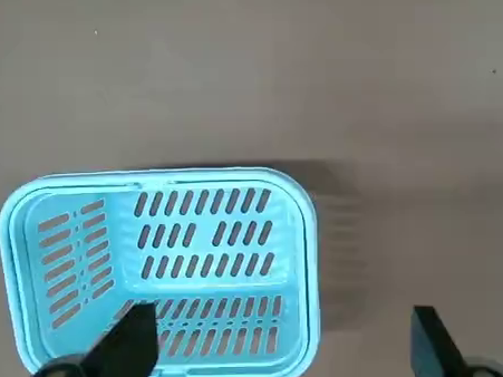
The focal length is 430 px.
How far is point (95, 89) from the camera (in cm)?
59.2
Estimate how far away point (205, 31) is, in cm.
57.6
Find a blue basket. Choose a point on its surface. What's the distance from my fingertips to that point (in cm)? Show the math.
Where the fingertips would meet: at (286, 312), depth ≈ 15.6 cm
Blue basket: at (214, 244), depth ≈ 62.1 cm
Ahead = object depth - fingertip depth = 62.1 - 15.6 = 46.5 cm
Right of the fingertips ≈ -12.8 cm
Down from the fingertips ≈ 5.3 cm
Total distance = √(ahead² + right² + down²) = √(46.5² + (-12.8)² + 5.3²) = 48.5 cm
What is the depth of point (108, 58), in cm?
58.5
